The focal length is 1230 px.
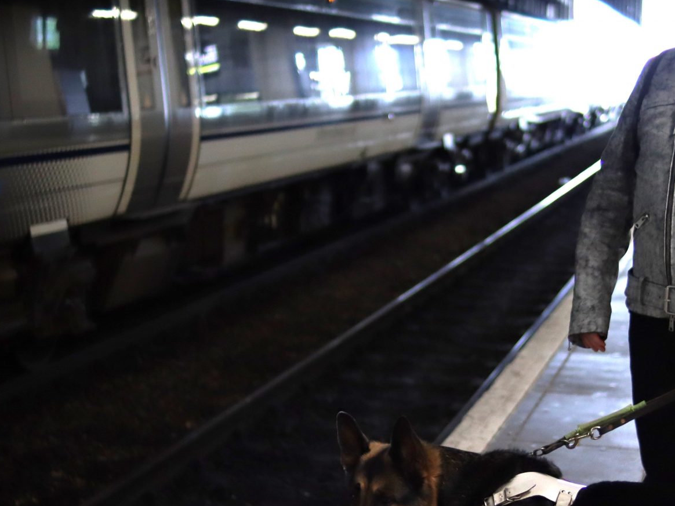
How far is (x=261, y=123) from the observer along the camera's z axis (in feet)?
36.8

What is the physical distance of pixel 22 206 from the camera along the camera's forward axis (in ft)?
24.9

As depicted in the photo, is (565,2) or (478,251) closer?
(478,251)

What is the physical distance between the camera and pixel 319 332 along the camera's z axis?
31.6 ft

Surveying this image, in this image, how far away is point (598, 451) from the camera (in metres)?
5.50

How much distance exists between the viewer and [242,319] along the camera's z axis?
32.6ft

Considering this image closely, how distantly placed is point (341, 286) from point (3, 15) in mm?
4742

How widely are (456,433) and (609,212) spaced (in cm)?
298

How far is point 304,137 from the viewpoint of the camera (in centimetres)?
1235

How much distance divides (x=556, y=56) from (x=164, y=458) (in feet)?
85.0

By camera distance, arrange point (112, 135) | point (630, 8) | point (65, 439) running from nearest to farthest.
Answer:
point (65, 439) < point (112, 135) < point (630, 8)

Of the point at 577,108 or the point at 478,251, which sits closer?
the point at 478,251

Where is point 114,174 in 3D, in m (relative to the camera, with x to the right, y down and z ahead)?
(-1.53, -0.54, 8.71)

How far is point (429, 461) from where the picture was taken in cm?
299

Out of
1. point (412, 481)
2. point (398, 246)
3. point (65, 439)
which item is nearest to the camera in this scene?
point (412, 481)

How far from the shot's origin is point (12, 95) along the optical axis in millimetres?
7518

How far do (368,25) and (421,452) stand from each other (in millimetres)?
12007

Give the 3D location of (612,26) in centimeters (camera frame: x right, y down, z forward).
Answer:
(1143, -946, 5055)

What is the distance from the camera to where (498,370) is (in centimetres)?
743

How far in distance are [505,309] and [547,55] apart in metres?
19.3

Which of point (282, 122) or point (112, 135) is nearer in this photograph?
point (112, 135)

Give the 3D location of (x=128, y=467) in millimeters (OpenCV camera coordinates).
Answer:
(-1071, 1108, 6431)

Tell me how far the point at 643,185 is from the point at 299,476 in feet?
12.1
